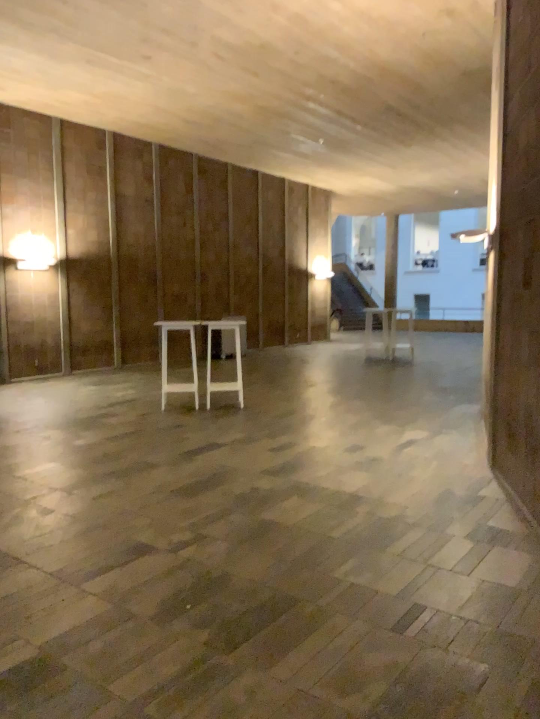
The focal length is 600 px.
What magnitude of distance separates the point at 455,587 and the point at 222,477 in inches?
89.7

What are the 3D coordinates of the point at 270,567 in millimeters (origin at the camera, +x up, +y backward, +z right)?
(-1190, -3414, -6)

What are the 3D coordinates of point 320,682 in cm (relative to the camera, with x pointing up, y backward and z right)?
(-131, -242, 20)

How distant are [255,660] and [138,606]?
734 millimetres

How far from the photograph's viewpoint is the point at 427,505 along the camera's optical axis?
432 centimetres

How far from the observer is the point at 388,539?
3775 mm

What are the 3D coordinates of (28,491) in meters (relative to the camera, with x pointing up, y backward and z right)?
(-1.05, -4.70, -1.89)

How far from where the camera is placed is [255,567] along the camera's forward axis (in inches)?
134

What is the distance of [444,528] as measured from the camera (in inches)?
155

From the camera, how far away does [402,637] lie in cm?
273

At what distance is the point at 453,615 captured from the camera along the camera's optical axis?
291 centimetres

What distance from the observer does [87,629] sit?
280 cm

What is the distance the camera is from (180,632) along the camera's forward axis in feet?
9.11

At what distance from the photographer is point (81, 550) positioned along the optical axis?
364 cm
